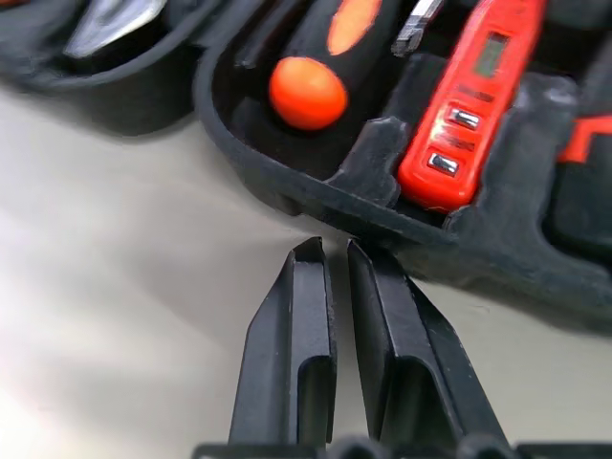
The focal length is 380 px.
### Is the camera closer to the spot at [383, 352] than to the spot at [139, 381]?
yes

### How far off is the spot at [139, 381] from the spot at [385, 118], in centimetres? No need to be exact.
Somewhere around 9 centimetres.

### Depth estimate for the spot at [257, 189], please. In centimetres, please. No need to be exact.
Looks like 10 centimetres.

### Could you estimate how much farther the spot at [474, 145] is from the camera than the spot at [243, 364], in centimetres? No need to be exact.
That's about 3 centimetres.

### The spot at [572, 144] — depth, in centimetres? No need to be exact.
The camera is 10 centimetres from the spot at [572, 144].

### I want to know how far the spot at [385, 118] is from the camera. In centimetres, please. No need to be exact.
Its depth is about 10 centimetres.

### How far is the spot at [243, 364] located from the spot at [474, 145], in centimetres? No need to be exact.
I'd say 7 centimetres.

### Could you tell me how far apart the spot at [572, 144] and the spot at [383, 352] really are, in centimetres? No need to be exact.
About 8 centimetres.

